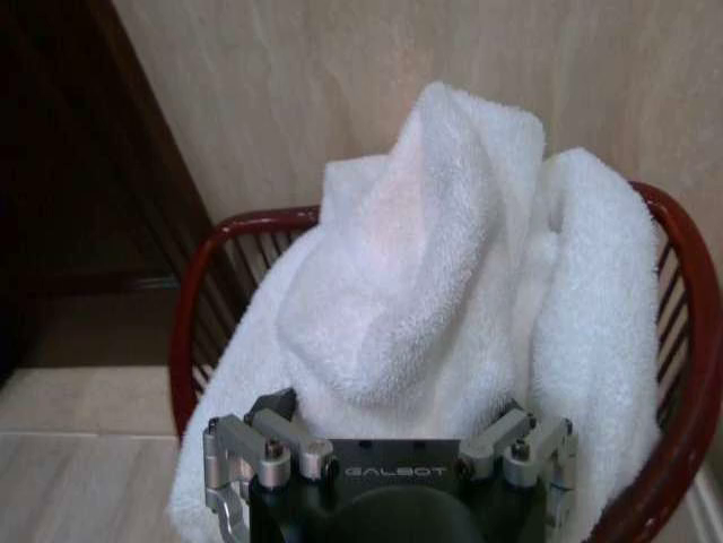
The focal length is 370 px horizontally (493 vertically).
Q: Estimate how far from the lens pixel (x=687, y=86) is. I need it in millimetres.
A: 244 mm
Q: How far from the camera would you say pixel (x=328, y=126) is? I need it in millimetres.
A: 294 mm
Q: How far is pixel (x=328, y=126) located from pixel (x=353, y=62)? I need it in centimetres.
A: 4.4 cm
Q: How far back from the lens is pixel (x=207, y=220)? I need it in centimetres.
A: 36.7 cm
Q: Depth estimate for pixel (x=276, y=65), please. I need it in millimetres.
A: 272 mm
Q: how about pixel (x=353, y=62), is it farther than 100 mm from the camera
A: yes
